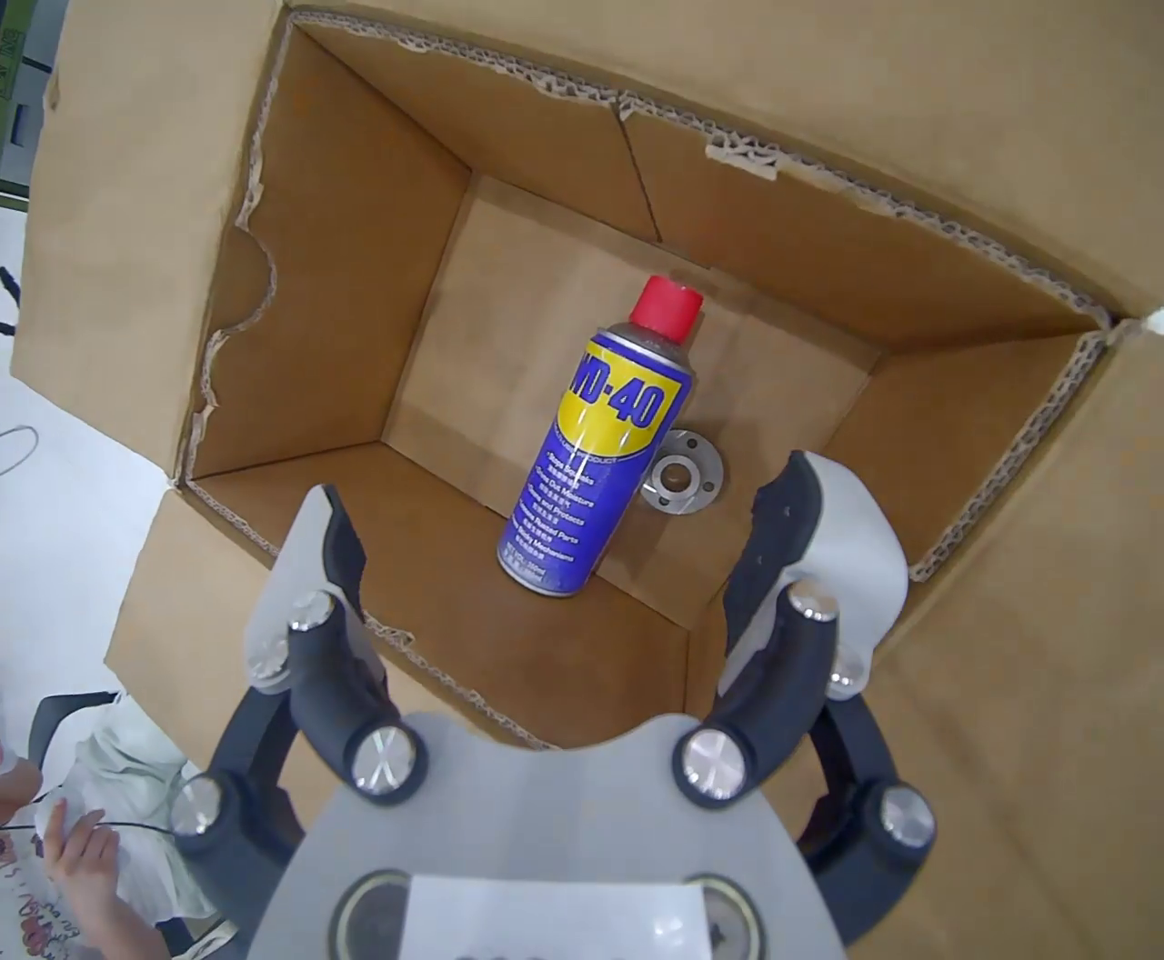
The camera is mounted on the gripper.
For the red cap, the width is 33 millimetres.
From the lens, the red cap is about 231 millimetres away.
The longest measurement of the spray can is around 195 millimetres.
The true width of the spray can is 60 millimetres.
